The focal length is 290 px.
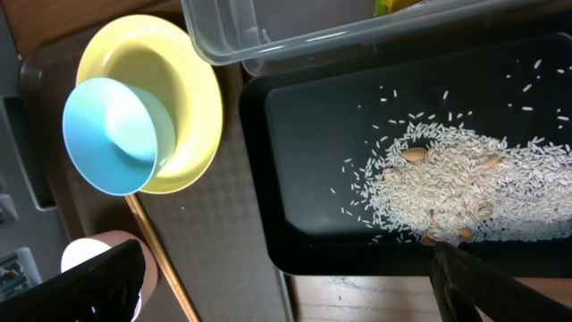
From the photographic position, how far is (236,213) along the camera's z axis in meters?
0.324

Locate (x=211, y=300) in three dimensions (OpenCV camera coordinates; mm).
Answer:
(-90, 176, 362)

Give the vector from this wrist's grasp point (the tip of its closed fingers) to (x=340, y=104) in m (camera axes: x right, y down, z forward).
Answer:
(0.053, -0.086, 0.172)

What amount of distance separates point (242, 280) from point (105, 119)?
0.248 meters

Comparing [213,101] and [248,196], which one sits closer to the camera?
[213,101]

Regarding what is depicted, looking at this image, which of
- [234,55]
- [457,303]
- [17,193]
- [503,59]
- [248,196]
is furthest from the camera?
[17,193]

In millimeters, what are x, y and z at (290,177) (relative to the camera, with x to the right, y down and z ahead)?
(8, 18, 298)

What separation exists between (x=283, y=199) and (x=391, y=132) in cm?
12.6

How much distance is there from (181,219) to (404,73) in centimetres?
28.6

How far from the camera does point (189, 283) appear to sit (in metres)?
0.366

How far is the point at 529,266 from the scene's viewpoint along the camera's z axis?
0.232 meters

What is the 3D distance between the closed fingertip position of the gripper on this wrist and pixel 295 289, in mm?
260

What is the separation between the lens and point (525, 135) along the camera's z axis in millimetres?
231

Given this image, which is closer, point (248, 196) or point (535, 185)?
point (535, 185)

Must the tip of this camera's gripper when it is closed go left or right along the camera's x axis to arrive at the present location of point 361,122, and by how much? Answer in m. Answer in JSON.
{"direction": "right", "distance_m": 0.072}

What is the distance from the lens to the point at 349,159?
276 mm

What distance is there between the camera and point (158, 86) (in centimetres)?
31.3

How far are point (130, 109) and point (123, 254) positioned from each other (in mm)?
289

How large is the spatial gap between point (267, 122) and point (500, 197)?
217mm

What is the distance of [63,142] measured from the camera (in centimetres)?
37.5

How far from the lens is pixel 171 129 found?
304mm

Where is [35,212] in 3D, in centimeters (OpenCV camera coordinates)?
(-31.9, 6.8, 36.9)

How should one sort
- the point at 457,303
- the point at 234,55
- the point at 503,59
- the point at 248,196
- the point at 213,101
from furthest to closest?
the point at 248,196
the point at 213,101
the point at 503,59
the point at 234,55
the point at 457,303

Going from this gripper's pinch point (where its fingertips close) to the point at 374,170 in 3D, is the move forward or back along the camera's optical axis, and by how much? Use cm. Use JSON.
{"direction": "forward", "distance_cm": 17.6}

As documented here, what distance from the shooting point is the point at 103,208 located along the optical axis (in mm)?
379

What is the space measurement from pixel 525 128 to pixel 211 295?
368mm

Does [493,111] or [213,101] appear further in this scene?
[213,101]
